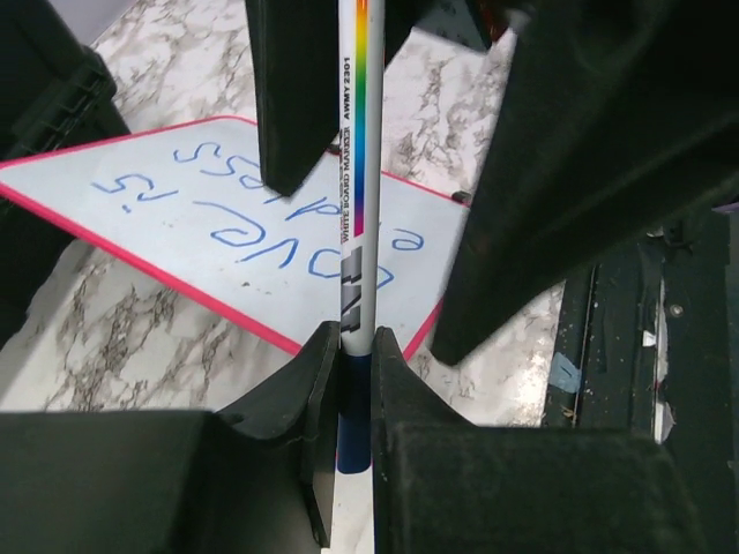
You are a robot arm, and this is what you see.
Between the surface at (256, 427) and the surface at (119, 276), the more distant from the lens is the surface at (119, 276).
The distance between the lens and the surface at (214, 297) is 27 cm.
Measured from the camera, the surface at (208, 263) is 30 cm away.
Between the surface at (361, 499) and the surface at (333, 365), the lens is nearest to the surface at (333, 365).
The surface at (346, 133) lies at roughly 11 cm from the camera.
